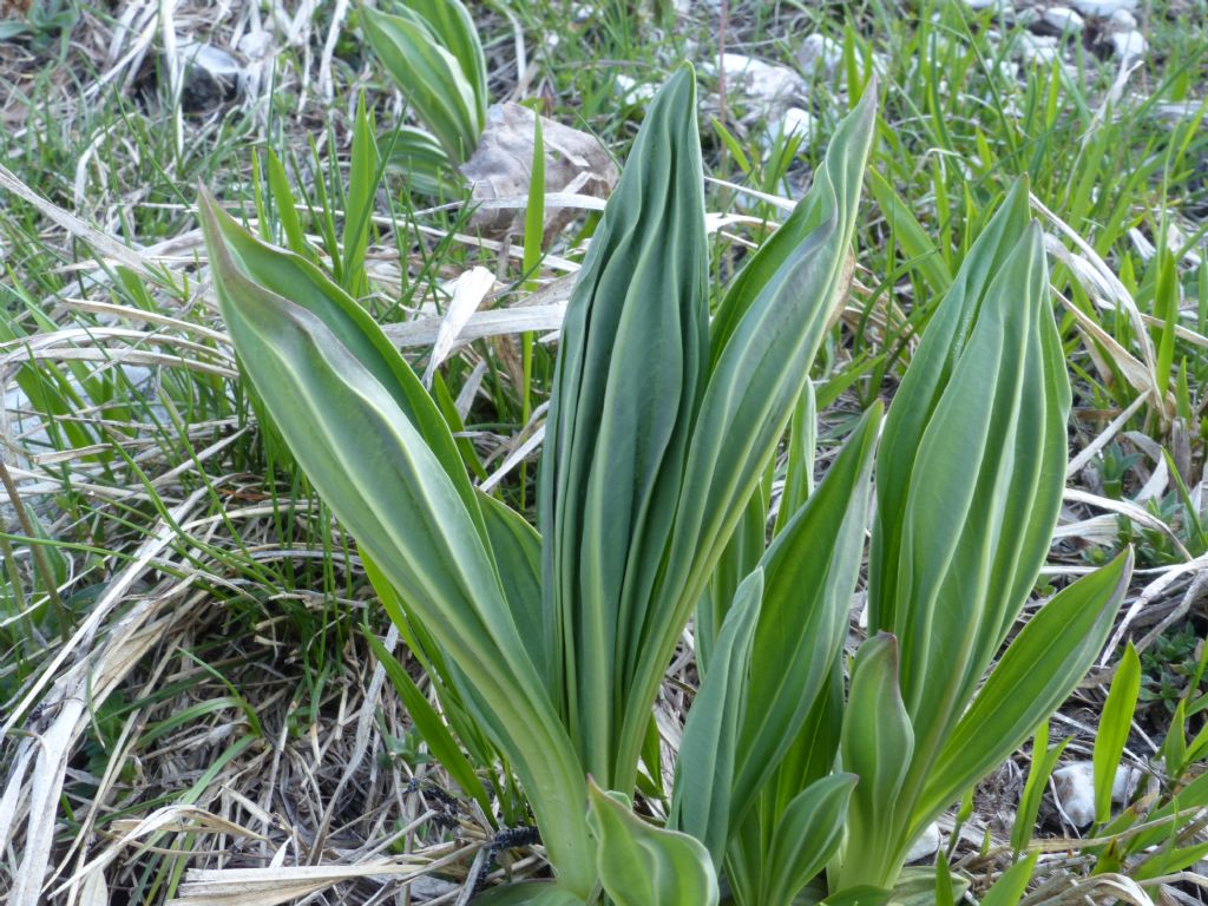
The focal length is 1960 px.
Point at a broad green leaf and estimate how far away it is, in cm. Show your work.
Pixel: (625, 426)
Edges: (592, 774), (684, 69)
Span in the image = sqrt((684 - 592)^2 + (774 - 69)^2) = 711 px
Real span ≈ 22.7 cm
Depth = focal length * real span / span in the image = 1960 * 22.7 / 711 = 62.6 cm
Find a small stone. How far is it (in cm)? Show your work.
Pixel: (1084, 789)
Edges: (1057, 796), (1140, 779)
Span in the image = sqrt((1140 - 1057)^2 + (796 - 779)^2) = 85 px
Real span ≈ 3.4 cm
Depth = focal length * real span / span in the image = 1960 * 3.4 / 85 = 78.4 cm
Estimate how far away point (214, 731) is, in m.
0.814
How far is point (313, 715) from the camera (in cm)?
82.1
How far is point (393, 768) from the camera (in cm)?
80.0
